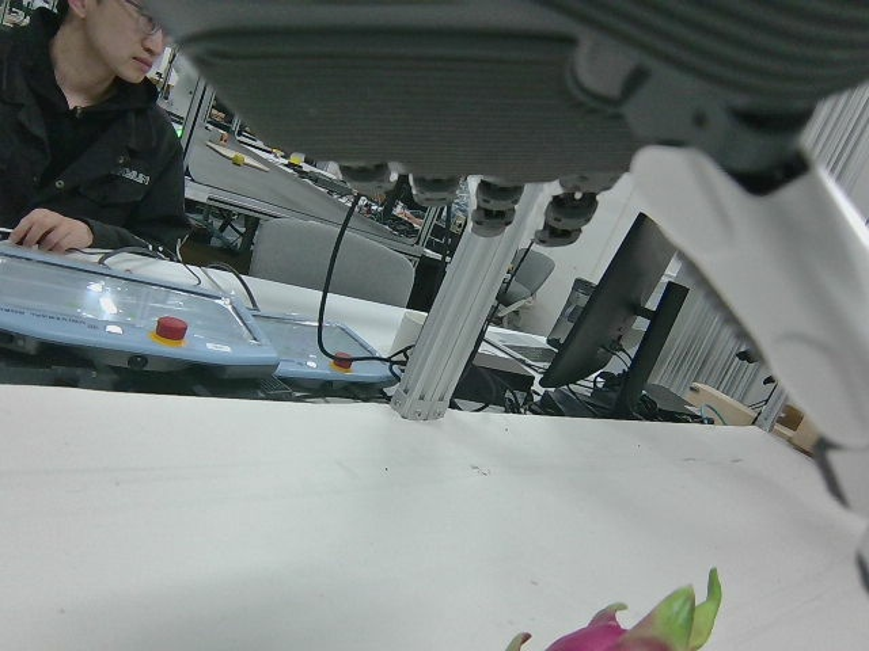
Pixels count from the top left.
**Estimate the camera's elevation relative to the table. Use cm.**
27.6 cm.

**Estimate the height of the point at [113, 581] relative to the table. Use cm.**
0.0 cm.

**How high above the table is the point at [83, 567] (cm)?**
0.0 cm.

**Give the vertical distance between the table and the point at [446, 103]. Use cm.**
28.3 cm.

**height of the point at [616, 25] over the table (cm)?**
29.6 cm.

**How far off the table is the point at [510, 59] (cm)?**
29.1 cm.

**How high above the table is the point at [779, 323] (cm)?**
27.4 cm.

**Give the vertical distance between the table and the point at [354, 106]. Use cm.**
27.8 cm.

